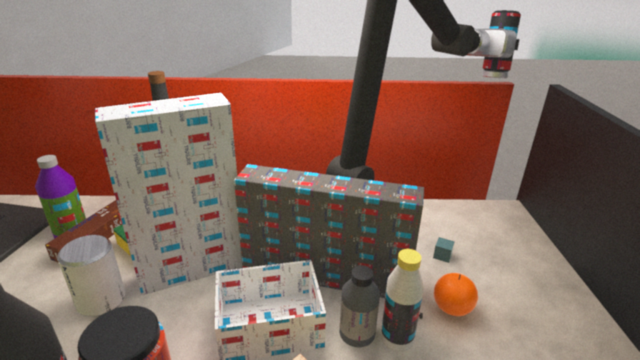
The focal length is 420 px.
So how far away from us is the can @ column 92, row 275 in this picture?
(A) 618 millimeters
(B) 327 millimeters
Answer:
A
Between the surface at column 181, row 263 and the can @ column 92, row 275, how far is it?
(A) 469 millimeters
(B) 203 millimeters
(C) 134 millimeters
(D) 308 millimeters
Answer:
C
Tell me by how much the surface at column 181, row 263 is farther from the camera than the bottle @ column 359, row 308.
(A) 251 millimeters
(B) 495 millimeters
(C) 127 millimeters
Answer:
C
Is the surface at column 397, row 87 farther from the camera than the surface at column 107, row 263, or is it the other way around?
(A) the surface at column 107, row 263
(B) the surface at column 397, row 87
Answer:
B
